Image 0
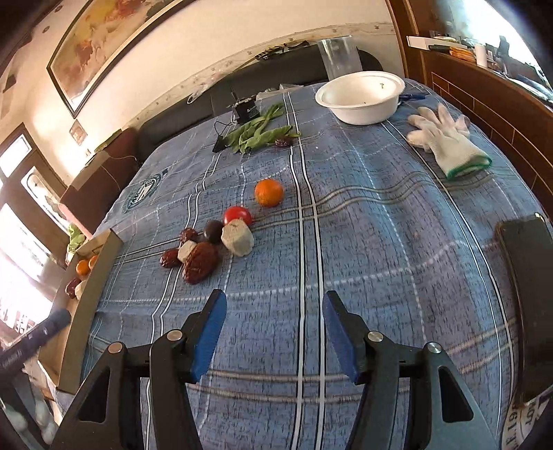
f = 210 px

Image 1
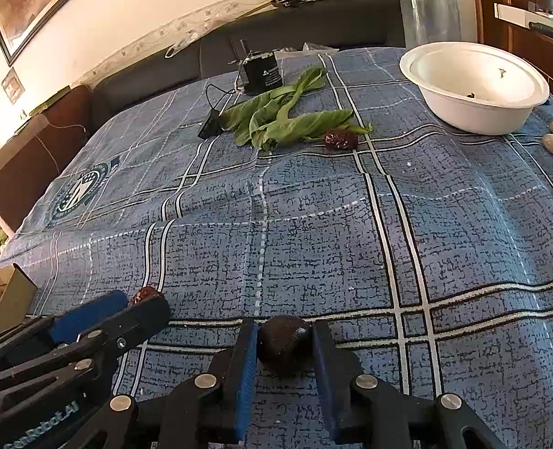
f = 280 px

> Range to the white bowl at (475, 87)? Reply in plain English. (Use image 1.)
It's about 22.1 centimeters away.
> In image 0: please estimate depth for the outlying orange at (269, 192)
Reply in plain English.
It's 21.7 centimeters away.
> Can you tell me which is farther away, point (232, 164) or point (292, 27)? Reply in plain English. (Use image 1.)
I'd go with point (292, 27).
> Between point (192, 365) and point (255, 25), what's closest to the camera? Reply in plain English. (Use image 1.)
Point (192, 365), by the look of it.
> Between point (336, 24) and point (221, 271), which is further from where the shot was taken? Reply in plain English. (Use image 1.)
Point (336, 24) is more distant.
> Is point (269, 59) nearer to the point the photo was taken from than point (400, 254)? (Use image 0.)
no
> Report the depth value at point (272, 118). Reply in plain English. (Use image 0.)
The camera is 40.8 centimeters from point (272, 118).
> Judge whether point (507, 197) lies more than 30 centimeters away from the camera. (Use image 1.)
no
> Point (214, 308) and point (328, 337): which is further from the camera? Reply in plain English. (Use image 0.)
That would be point (328, 337).
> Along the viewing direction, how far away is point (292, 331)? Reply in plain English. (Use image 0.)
The depth is 14.1 centimeters.
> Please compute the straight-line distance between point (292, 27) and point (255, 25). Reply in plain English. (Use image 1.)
Roughly 15.6 centimeters.
